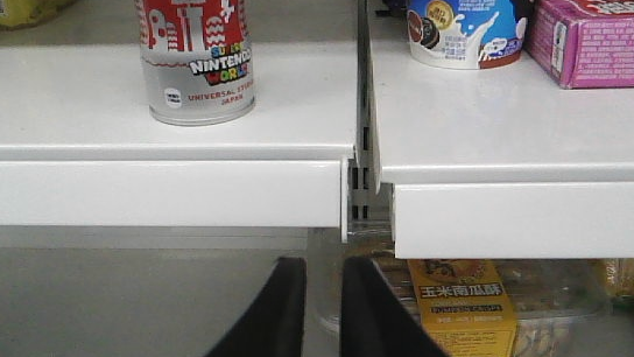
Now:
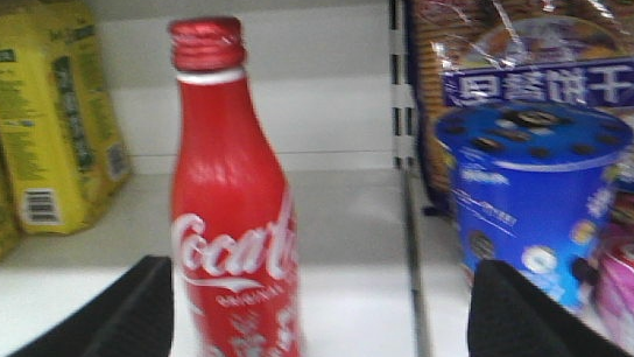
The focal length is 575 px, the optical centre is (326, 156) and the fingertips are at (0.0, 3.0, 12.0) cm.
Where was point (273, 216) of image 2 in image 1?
out of view
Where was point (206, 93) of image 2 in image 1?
out of view
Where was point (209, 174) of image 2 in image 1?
out of view
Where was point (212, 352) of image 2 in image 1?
[153, 17]
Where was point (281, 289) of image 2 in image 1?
out of view
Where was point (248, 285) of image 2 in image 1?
out of view
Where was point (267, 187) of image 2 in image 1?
out of view
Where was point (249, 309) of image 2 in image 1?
out of view
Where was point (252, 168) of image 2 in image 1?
out of view
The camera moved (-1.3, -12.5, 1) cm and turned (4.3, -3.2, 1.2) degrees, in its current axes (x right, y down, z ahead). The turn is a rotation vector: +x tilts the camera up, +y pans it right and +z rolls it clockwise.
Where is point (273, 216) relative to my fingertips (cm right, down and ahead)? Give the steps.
Same point in image 1: out of view, so can't triangulate
Estimated depth ≈ 23.2 cm
Right of the camera = (x − centre x) × depth / focal length = (273 − 326) × 23.2 / 575 = -2.1 cm
Down from the camera = (y − centre y) × depth / focal length = (216 − 156) × 23.2 / 575 = 2.4 cm
From the fingertips = (right, down, depth) − fingertips = (-2.1, 2.4, 23.2) − (0.0, 3.0, 12.0) = (-2.1, -0.6, 11.2) cm
If I closed now, would that point be between the fingertips? no
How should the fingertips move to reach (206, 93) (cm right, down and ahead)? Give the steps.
Same point in image 1: out of view, so can't triangulate
Estimated depth ≈ 21.8 cm
Right of the camera = (x − centre x) × depth / focal length = (206 − 326) × 21.8 / 575 = -4.5 cm
Down from the camera = (y − centre y) × depth / focal length = (93 − 156) × 21.8 / 575 = -2.4 cm
From the fingertips = (right, down, depth) − fingertips = (-4.5, -2.4, 21.8) − (0.0, 3.0, 12.0) = (-4.5, -5.4, 9.8) cm
If I closed now, would that point be between the fingertips? no
